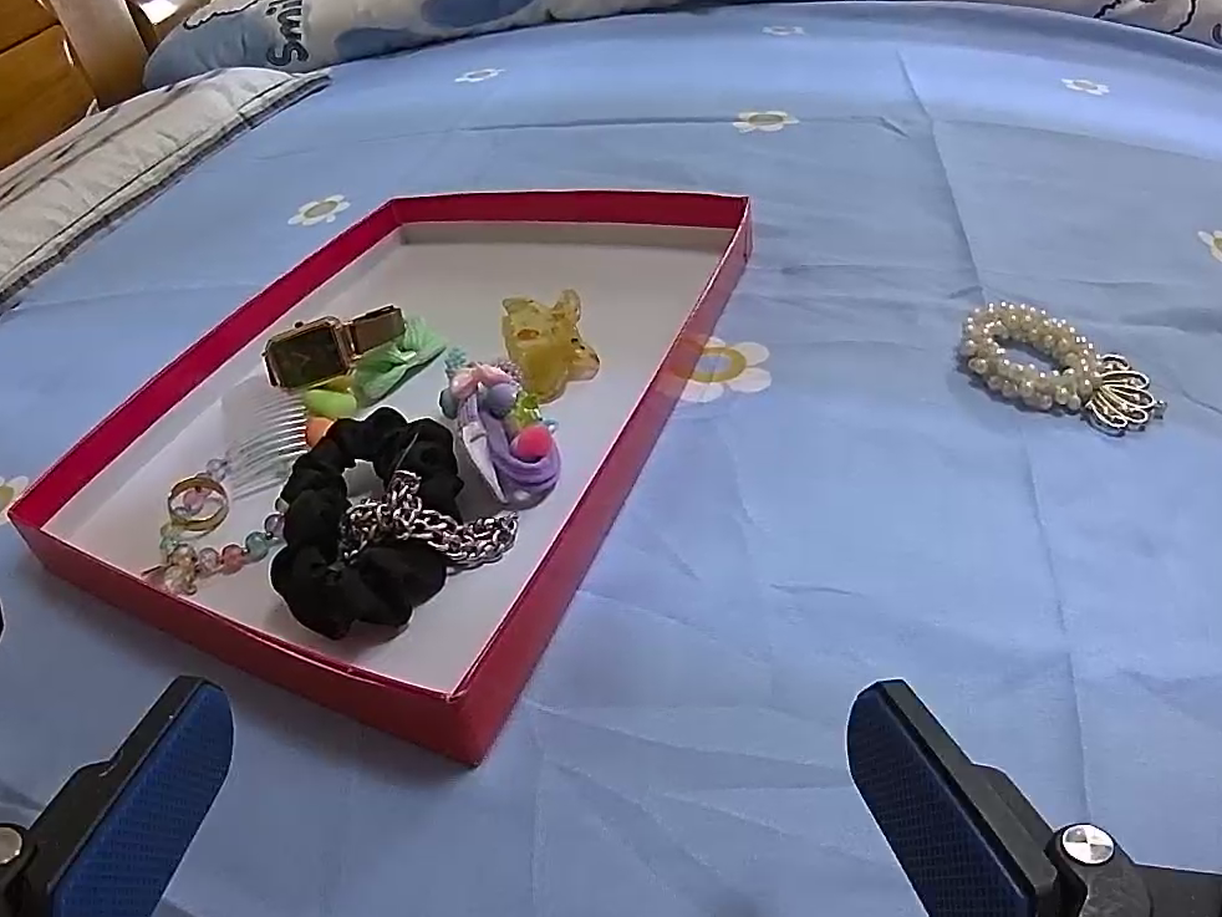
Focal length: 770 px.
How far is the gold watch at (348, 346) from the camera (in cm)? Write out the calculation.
Actual size ~ 5.4 cm
Opposite edges: (265, 363), (398, 336)
Apparent size = sqrt((398 - 265)**2 + (363 - 336)**2) = 136 px
Distance from the camera = focal length * actual size / apparent size = 770 * 5.4 / 136 = 30.6 cm
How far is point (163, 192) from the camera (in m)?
0.653
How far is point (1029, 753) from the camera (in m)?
0.142
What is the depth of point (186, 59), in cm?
88.8
